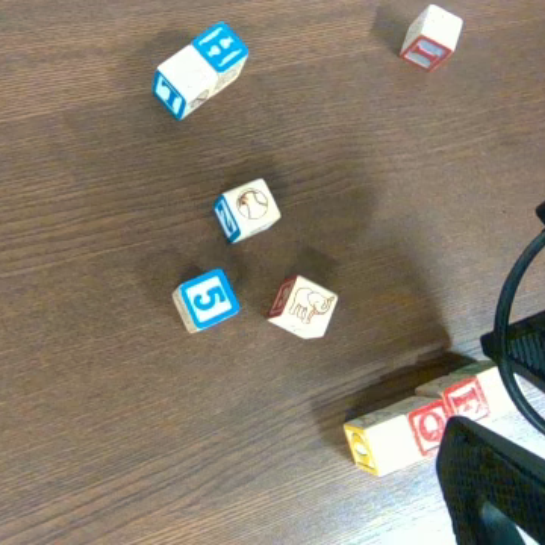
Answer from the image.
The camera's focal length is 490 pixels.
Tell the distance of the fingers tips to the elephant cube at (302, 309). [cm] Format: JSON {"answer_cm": 22.9}
